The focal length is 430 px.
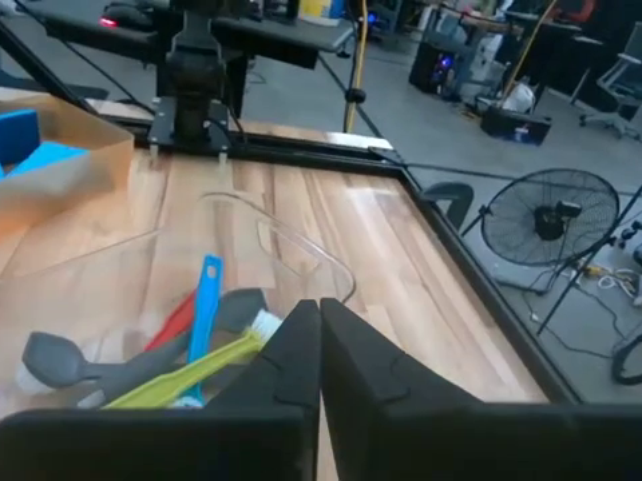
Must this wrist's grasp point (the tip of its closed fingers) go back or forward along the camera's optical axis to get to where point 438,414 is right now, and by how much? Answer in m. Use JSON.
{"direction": "back", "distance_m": 0.062}

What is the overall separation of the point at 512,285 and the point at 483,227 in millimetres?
311

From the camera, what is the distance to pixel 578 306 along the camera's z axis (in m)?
2.169

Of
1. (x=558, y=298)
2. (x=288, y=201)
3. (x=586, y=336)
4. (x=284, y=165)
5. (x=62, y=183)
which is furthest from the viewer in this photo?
(x=558, y=298)

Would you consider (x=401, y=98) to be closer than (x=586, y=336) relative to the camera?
No

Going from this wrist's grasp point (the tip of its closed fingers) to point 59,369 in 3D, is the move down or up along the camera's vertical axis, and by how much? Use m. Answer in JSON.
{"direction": "down", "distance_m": 0.073}

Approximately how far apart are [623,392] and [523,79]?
12.100ft

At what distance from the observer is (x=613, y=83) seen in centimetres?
493.0

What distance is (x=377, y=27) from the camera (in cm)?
619.5

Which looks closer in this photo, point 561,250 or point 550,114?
point 561,250

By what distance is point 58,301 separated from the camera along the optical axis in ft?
1.242

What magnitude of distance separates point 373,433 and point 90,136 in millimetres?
623

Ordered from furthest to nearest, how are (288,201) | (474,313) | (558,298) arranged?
(558,298)
(288,201)
(474,313)

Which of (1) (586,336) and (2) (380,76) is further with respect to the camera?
(2) (380,76)

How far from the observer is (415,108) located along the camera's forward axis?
14.496 feet

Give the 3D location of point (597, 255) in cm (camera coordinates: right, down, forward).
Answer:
(153.8, 8.7, 258.0)

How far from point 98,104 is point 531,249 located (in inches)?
77.34

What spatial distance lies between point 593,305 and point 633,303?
0.249 metres

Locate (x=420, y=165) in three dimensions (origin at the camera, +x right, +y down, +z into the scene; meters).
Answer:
(0.700, -0.540, 3.186)

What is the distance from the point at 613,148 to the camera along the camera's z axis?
14.993 ft

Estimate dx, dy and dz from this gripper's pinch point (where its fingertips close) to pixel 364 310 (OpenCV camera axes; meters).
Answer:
(0.046, 0.057, 0.366)

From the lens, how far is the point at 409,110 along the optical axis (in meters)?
4.341

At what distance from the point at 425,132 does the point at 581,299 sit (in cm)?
204.7

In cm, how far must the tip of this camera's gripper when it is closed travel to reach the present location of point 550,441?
7.5

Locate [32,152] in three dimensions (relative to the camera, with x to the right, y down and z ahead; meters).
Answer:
(-0.390, -0.119, 0.549)

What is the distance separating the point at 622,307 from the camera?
7.341ft

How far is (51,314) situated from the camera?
36.4cm
